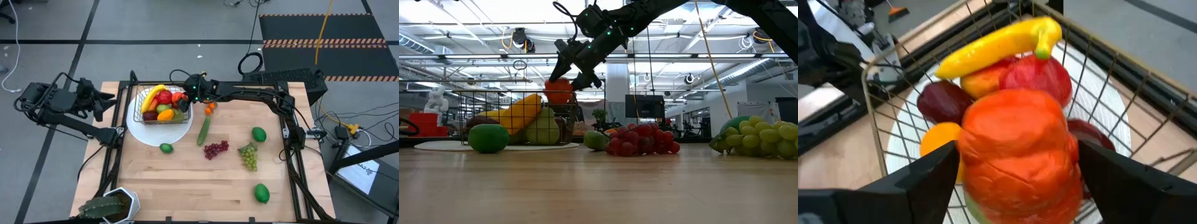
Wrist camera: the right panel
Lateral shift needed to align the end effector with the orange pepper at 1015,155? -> 3 millimetres to the left
